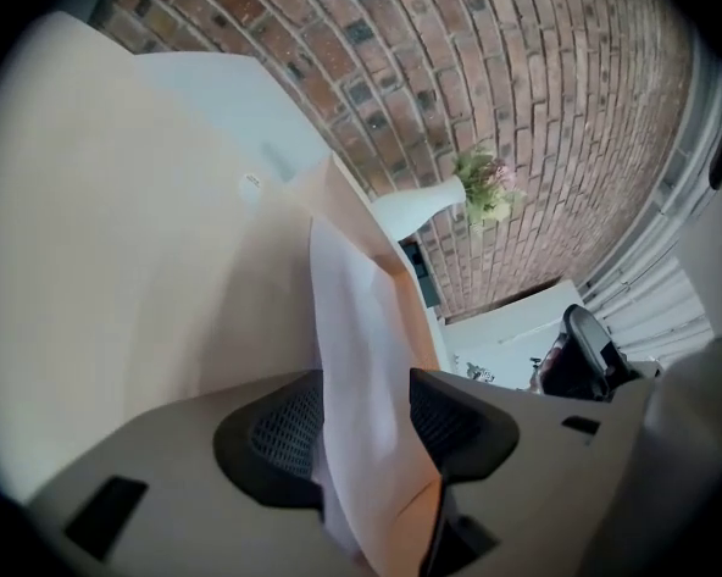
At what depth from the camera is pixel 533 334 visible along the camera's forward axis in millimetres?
1637

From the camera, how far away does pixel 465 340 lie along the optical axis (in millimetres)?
1394

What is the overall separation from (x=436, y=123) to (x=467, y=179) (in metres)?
0.156

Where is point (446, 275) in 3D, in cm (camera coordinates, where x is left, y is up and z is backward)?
(-44.1, 6.8, -89.4)

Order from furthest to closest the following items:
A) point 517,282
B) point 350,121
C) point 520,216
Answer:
point 517,282 → point 520,216 → point 350,121

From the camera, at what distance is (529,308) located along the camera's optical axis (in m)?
1.199

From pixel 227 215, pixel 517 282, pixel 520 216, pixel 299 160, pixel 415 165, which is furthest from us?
pixel 517 282

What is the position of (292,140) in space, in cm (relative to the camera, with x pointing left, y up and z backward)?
(9.6, 20.2, -20.4)

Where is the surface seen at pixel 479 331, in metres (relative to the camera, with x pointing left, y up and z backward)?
(-0.985, -0.363, -1.361)

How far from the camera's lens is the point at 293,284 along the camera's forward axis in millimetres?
127

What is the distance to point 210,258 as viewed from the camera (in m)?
0.081

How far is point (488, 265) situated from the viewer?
85.3cm

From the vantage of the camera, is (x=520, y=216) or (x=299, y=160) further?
(x=520, y=216)

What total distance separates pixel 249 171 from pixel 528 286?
1832 mm

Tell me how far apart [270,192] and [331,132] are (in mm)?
309

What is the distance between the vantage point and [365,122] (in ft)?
0.998

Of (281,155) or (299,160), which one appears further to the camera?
(299,160)

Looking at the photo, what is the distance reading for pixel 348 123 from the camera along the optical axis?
0.304 metres

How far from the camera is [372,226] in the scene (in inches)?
7.11

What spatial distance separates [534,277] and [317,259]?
64.19 inches

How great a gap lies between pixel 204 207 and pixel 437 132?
471mm

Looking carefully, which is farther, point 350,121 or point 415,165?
point 415,165

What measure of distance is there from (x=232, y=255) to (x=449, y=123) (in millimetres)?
491
